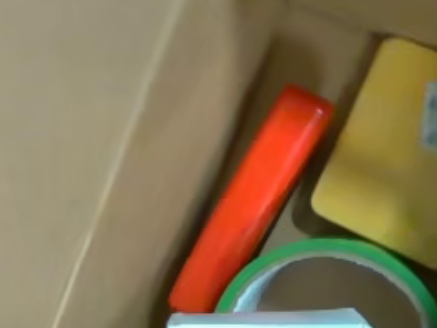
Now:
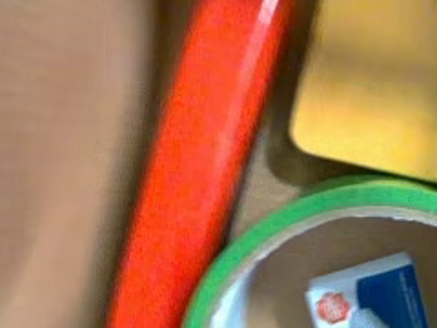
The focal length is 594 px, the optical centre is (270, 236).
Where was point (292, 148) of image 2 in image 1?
[310, 210]
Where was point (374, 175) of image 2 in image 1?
[356, 238]
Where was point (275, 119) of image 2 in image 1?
[303, 190]
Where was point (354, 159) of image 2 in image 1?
[346, 226]
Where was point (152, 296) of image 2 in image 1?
[201, 281]
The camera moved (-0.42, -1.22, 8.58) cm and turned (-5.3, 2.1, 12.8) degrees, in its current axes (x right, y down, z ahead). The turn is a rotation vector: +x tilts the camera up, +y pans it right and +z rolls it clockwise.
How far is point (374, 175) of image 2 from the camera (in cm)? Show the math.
In image 1: (356, 238)
Lens distortion: small
Corrected for the turn = (356, 238) rotated by (5.3, -2.1, -12.8) degrees = (327, 167)
Shift in x = 327 − 374 = -47 px
Pixels from centre = 327 − 270 = 57 px
Depth = (focal length × move right − pixels from centre × move ahead) / shift = (594 × (-0.42) − 57 × 8.58) / (-47) = (-249.48 − 489.06) / (-47) = -738.54 / (-47) = 15.7 cm
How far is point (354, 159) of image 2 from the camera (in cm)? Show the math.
In image 1: (346, 226)
Lens distortion: small
Corrected for the turn = (346, 226) rotated by (5.3, -2.1, -12.8) degrees = (314, 157)
Shift in x = 314 − 354 = -40 px
Pixels from centre = 314 − 270 = 44 px
Depth = (focal length × move right − pixels from centre × move ahead) / shift = (594 × (-0.42) − 44 × 8.58) / (-40) = (-249.48 − 377.52) / (-40) = -627 / (-40) = 15.7 cm
